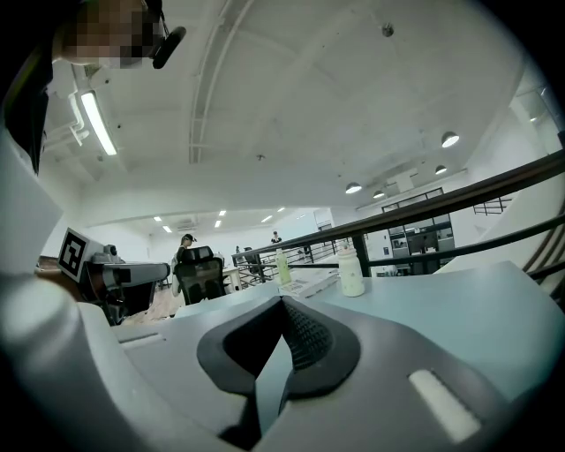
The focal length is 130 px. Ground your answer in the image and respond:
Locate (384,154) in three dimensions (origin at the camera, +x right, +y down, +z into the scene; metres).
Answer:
(3.505, -2.531, 3.569)

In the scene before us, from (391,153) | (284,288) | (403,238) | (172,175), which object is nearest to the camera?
(284,288)

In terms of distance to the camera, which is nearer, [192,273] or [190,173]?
[192,273]

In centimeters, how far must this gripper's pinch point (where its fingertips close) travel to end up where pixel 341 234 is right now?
71.7

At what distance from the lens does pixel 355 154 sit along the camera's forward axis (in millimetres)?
3544

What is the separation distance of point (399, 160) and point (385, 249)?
4.193 metres

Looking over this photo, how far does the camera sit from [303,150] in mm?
3275

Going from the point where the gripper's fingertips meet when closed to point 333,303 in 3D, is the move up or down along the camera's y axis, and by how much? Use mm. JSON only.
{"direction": "down", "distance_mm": 205}

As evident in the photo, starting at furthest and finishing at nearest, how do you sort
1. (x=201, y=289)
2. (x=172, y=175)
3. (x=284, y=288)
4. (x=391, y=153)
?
(x=391, y=153) → (x=172, y=175) → (x=201, y=289) → (x=284, y=288)

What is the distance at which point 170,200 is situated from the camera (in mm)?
2377

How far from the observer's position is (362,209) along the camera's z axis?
243.47 inches

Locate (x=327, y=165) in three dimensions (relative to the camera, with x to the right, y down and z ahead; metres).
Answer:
(1.493, -2.067, 4.004)

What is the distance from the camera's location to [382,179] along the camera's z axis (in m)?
4.999

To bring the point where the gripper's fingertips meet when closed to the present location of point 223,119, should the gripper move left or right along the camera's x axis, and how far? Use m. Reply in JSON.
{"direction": "left", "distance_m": 1.107}

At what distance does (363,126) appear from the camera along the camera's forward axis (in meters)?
2.529

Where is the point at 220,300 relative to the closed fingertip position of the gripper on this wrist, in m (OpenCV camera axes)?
(-0.352, 0.365, 0.569)

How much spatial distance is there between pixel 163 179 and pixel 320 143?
12.800 feet

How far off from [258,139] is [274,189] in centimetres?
141.4

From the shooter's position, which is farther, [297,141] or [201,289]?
[297,141]

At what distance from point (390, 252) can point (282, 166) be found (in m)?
6.431

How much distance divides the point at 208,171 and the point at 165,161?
3.436 feet

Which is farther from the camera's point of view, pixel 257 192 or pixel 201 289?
pixel 257 192

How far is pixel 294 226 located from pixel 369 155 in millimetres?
4755

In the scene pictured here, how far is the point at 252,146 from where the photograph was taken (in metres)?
2.833

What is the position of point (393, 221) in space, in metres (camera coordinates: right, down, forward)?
(0.499, -0.033, 0.498)

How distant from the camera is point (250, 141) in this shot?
2697 mm

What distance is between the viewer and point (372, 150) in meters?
3.368
